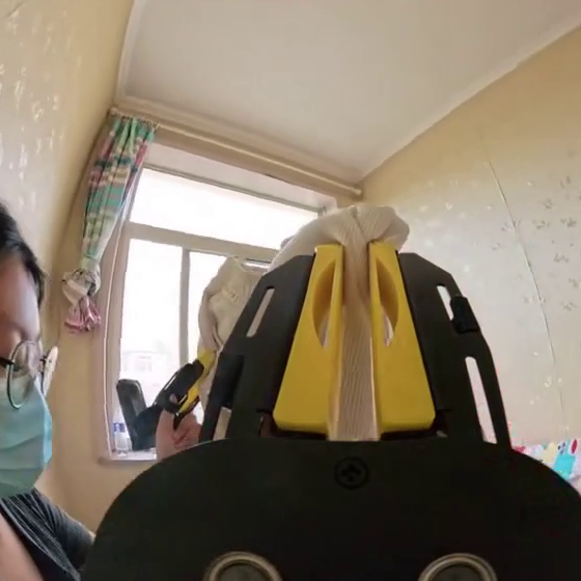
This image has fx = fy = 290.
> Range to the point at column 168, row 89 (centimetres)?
~194.0 cm
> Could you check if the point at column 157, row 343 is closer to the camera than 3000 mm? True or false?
true
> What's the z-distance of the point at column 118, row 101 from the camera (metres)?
~1.925 m
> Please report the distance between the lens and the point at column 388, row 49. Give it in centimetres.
~150.7 cm
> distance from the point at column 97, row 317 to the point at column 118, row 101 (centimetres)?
~173.5 cm
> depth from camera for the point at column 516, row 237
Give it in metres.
~1.532 m
